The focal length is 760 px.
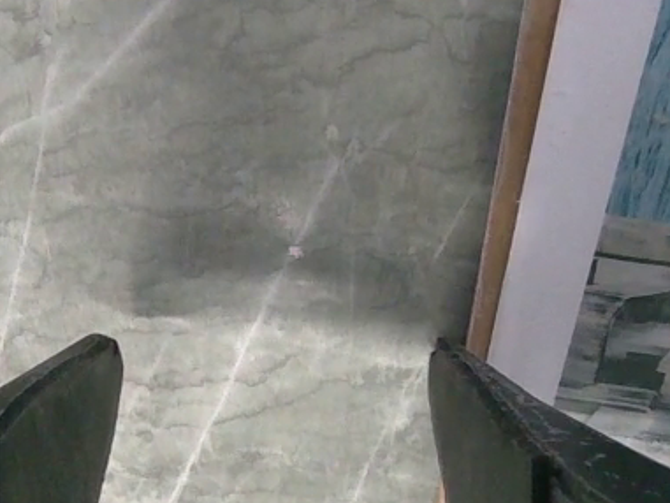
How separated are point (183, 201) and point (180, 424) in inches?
2.25

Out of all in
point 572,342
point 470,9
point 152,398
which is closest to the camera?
point 470,9

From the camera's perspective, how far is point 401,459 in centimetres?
16.7

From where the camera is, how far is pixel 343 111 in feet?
0.432

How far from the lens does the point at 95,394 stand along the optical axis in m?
0.129

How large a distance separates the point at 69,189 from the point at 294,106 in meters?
0.050

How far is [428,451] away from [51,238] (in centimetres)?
9.1

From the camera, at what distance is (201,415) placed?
6.71 inches

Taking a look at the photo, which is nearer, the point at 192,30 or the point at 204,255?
the point at 192,30

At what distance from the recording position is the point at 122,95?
0.137 meters

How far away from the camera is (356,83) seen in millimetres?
129

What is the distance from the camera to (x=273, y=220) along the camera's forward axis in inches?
5.67

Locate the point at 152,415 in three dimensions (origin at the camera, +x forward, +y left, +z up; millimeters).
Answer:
(173, 42, -38)

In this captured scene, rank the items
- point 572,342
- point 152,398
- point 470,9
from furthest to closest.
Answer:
point 152,398
point 572,342
point 470,9

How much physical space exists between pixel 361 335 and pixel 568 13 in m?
0.071

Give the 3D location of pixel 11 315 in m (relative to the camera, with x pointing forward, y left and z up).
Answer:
(0.166, 0.072, -0.014)

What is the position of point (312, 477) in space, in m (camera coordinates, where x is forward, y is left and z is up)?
(0.174, 0.005, -0.052)

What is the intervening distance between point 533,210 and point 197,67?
2.48 inches

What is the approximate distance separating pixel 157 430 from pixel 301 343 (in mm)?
45

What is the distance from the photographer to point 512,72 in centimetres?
12.4

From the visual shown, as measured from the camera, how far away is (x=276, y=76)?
0.131 metres

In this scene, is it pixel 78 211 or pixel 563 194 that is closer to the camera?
pixel 563 194

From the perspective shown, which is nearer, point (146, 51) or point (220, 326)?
point (146, 51)
